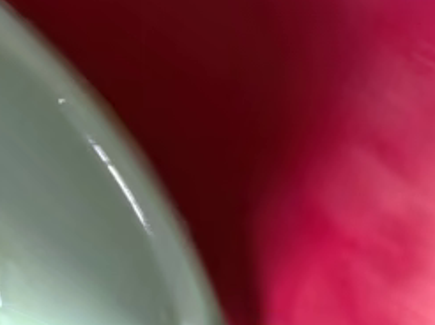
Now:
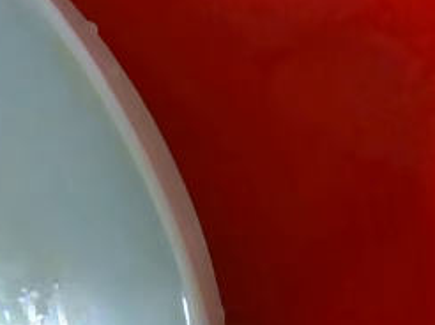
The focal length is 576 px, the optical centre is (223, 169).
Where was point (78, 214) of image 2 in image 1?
out of view
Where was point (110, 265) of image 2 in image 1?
out of view
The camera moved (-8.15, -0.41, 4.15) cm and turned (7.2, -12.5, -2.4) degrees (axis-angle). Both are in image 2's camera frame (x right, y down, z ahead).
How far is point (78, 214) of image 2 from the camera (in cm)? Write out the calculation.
Same point in image 1: out of view, so can't triangulate
Estimated depth: about 10.2 cm
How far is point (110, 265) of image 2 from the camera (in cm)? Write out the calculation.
Same point in image 1: out of view, so can't triangulate
Estimated depth: about 10.2 cm
